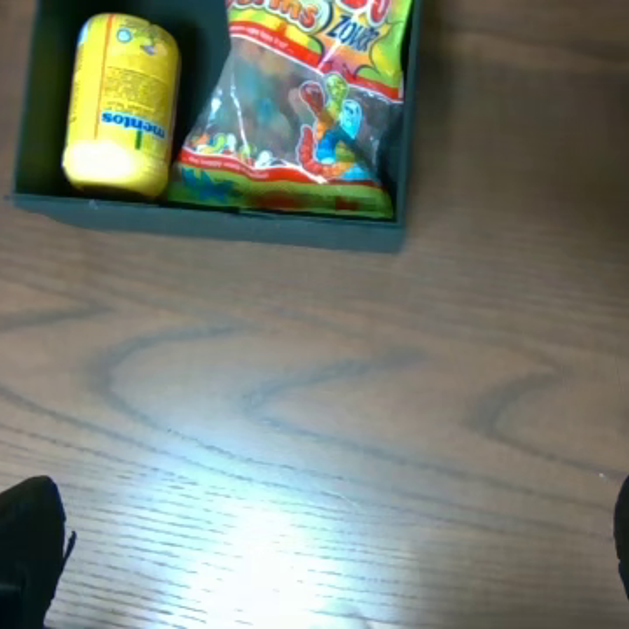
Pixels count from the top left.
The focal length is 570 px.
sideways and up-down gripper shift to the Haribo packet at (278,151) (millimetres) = 30 to the left, then 22 up
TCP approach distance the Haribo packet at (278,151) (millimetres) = 249
